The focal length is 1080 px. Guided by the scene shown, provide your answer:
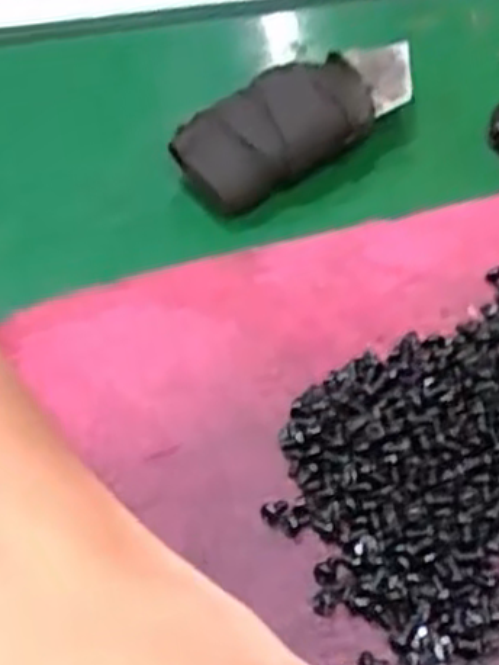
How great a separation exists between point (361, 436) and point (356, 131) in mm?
108

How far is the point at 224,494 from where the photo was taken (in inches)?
9.70

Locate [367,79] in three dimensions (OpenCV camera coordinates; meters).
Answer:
(0.034, -0.072, 0.316)

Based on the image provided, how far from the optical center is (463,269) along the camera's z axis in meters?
0.279

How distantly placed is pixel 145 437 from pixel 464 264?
3.69 inches

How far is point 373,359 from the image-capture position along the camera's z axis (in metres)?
0.259

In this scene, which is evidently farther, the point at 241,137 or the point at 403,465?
the point at 241,137

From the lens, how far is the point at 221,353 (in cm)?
26.6

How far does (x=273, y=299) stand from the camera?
276 mm

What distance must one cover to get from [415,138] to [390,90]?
15 millimetres

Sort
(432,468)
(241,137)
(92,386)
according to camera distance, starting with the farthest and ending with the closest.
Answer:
1. (241,137)
2. (92,386)
3. (432,468)

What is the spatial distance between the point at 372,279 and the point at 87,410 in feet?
0.261

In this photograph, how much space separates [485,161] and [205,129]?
0.263 ft

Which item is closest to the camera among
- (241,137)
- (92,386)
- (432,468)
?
(432,468)

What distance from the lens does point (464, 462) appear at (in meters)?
0.238

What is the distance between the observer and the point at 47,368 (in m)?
0.269

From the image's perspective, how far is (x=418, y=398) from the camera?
0.811 ft

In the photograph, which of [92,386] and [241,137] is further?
[241,137]

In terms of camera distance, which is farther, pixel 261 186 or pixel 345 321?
pixel 261 186

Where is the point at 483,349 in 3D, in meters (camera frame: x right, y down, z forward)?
(0.055, 0.004, 0.253)

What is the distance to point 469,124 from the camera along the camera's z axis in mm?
319

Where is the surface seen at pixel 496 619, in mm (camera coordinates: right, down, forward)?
(52, 60, 223)

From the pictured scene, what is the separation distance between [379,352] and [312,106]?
0.083 metres
